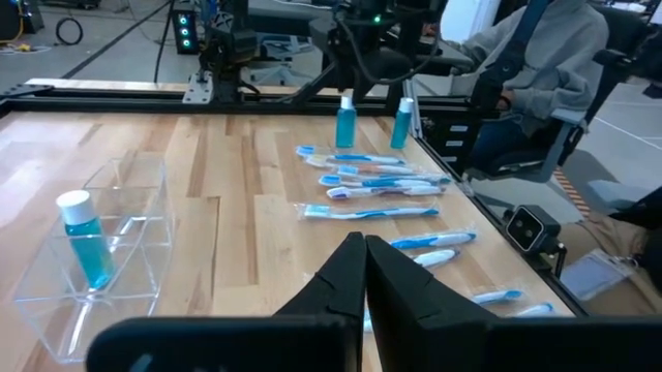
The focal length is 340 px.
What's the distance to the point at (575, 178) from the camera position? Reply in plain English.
Around 2190 millimetres.

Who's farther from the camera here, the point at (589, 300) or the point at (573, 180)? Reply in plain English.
The point at (573, 180), by depth.

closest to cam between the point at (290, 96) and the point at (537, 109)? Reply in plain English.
The point at (290, 96).

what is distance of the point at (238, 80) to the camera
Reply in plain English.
It's 652 millimetres away.

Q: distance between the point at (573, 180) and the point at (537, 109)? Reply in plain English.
It comes to 1126 millimetres.

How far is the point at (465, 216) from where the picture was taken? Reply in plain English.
That's 481 millimetres.

